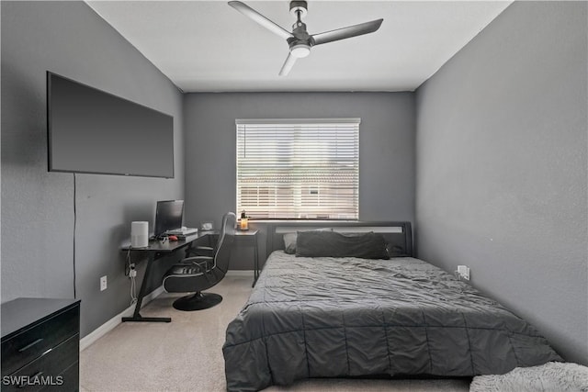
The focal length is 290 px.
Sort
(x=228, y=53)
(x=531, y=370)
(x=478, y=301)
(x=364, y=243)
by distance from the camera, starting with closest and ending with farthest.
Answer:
1. (x=531, y=370)
2. (x=478, y=301)
3. (x=228, y=53)
4. (x=364, y=243)

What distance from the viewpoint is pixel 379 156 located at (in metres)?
4.18

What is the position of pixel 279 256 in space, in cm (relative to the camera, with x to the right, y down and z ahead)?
(-17, 74, 355)

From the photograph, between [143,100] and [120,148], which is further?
[143,100]

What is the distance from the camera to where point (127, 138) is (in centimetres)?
244

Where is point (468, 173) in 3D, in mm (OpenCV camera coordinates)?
(1687, -223, 2828)

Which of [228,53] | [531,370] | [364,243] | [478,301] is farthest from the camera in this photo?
[364,243]

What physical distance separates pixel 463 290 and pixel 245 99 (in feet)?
11.5

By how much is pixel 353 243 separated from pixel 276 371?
1980mm

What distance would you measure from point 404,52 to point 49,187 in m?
3.29

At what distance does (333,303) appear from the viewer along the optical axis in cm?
206

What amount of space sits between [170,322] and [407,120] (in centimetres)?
386

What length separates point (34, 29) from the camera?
182cm

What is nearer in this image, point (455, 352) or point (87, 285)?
point (455, 352)

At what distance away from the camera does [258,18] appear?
1.99 meters

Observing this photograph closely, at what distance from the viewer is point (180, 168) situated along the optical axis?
13.4 ft

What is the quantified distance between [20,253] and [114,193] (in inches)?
38.4

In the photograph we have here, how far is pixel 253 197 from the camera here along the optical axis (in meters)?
4.27

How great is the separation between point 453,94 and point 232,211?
310 centimetres

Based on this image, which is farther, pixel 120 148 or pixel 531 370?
pixel 120 148

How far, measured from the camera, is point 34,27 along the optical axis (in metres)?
1.82

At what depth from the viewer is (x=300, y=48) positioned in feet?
7.04

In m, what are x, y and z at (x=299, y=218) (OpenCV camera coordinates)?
(0.09, 0.32, 4.27)
